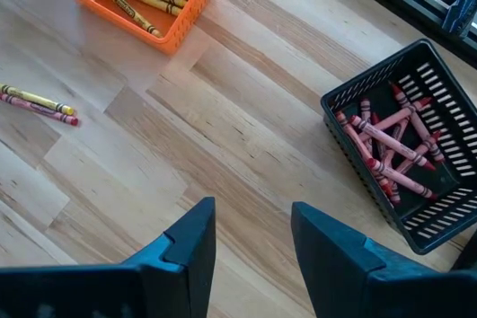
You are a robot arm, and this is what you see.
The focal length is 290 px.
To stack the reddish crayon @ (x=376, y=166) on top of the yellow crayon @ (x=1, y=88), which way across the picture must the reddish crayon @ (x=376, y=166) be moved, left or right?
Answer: left
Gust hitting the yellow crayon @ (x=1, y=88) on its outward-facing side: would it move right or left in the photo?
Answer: right
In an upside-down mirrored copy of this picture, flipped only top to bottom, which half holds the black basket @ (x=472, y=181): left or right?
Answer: right
